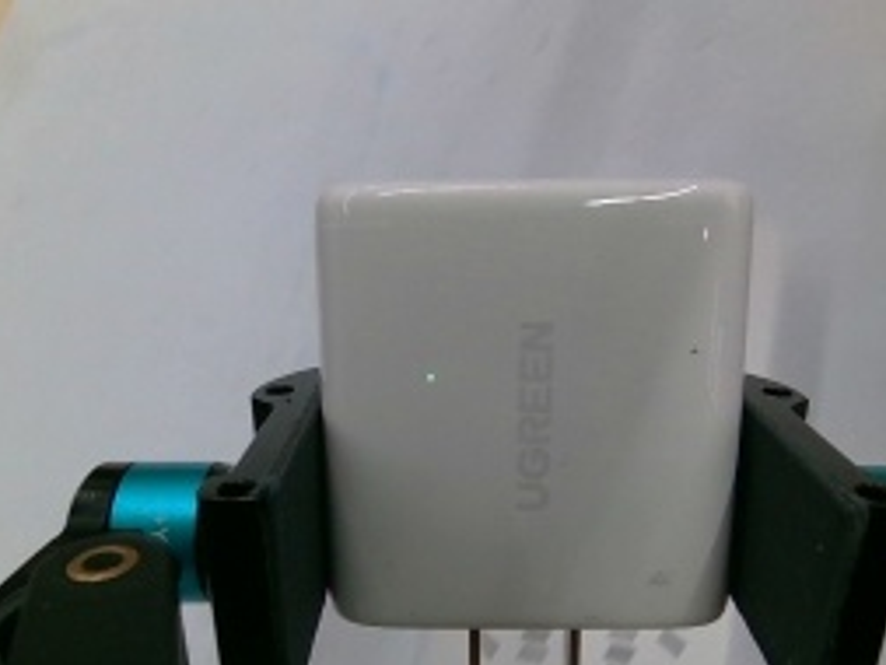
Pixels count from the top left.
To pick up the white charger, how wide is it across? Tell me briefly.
The true width of the white charger is 4.9 cm.
